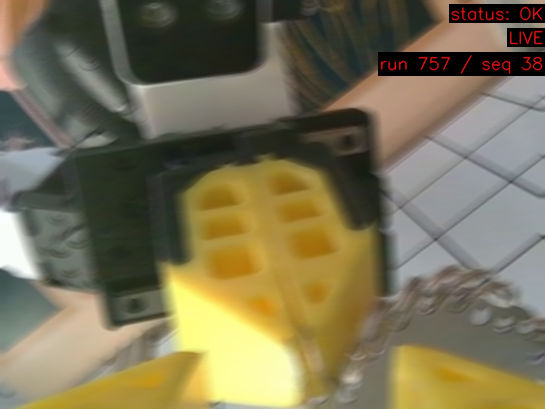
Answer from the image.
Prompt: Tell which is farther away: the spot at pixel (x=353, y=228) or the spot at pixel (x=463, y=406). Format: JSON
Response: {"estimate": "spot at pixel (x=353, y=228)"}

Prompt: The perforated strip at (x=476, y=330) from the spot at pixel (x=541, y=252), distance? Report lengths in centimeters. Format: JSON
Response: {"estimate_cm": 41.3}

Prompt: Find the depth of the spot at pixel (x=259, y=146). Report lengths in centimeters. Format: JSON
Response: {"estimate_cm": 16.0}

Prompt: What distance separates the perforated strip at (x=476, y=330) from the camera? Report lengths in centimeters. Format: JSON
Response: {"estimate_cm": 11.5}

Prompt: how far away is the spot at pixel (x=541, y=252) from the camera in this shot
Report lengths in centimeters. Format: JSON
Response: {"estimate_cm": 47.9}

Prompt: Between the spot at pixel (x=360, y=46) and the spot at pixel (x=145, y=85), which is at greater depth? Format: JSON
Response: {"estimate": "spot at pixel (x=360, y=46)"}

